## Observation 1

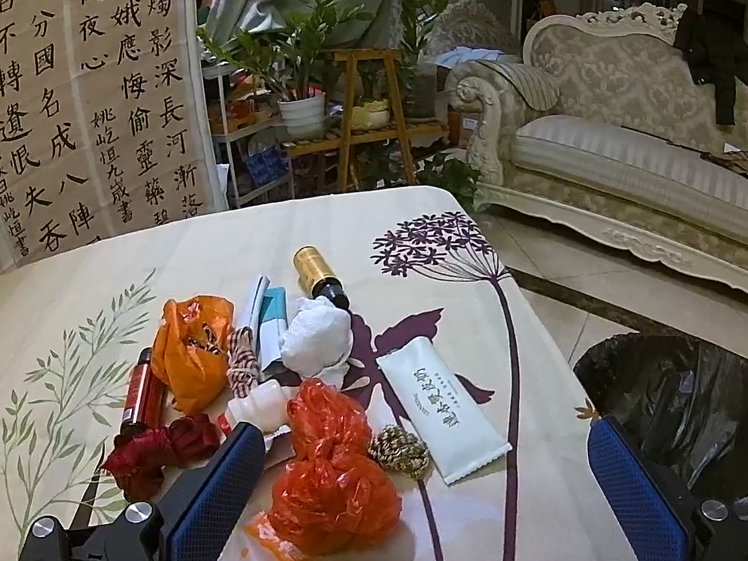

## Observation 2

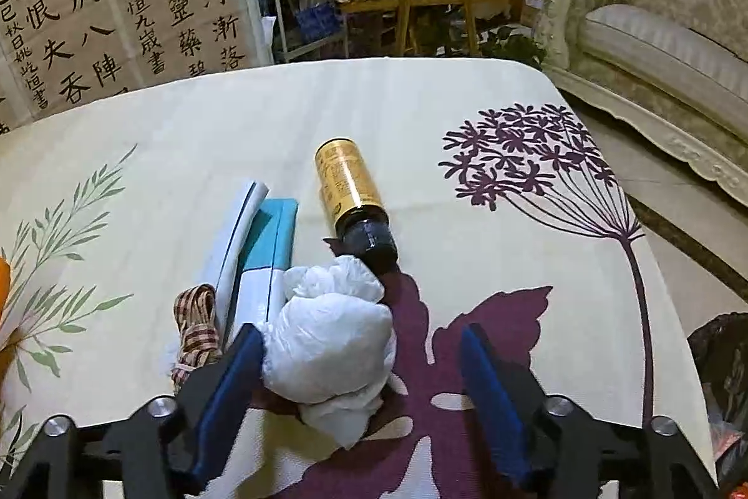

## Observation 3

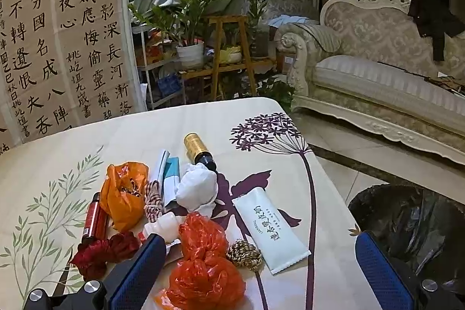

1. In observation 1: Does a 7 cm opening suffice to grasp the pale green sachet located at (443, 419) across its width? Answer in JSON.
{"estimate": true}
